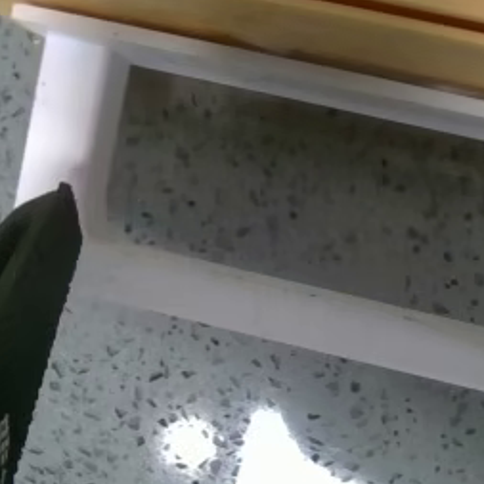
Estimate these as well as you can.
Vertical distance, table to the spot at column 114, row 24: 5 cm
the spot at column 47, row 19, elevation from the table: 5 cm
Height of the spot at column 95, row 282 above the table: 4 cm
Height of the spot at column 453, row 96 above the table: 5 cm
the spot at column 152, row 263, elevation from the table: 4 cm
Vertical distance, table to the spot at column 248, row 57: 5 cm
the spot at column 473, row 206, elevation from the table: 0 cm
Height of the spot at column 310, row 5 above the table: 8 cm
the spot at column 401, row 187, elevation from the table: 0 cm
